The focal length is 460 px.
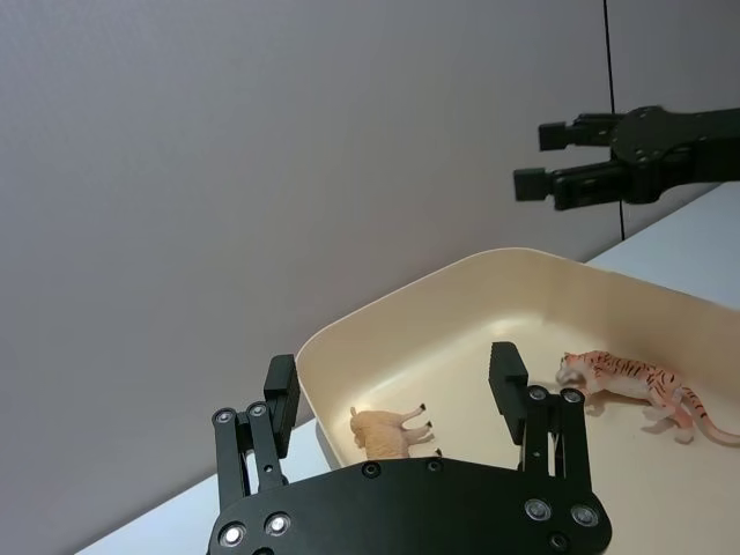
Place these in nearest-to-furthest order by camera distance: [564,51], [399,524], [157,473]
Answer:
[399,524]
[157,473]
[564,51]

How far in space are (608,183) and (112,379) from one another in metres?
0.353

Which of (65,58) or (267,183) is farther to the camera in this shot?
(267,183)

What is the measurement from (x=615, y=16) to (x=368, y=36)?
30.4 cm

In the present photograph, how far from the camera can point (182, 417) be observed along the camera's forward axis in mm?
366

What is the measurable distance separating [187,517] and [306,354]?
0.160m

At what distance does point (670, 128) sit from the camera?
0.787 ft

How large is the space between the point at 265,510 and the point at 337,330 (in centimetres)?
26.1

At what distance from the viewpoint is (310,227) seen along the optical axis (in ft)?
1.235

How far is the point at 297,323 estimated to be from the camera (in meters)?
0.394

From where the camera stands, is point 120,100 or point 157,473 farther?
point 157,473

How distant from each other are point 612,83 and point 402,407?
1.395 feet

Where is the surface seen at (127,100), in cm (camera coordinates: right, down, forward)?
(-15.6, -11.6, 29.2)

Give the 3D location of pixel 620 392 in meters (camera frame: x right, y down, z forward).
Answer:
(0.188, 0.085, 0.338)

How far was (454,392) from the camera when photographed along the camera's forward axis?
1.262 ft

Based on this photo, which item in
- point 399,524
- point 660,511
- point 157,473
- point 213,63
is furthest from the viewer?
point 157,473

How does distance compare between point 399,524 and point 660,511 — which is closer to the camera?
point 399,524

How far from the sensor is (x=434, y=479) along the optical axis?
120 mm

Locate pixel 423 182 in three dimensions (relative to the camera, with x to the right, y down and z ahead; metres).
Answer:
(0.050, -0.089, 0.417)

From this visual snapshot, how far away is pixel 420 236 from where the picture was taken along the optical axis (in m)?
0.430

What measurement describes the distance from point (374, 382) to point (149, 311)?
193 millimetres

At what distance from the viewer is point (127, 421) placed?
0.345m

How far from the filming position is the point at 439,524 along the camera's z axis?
0.354ft
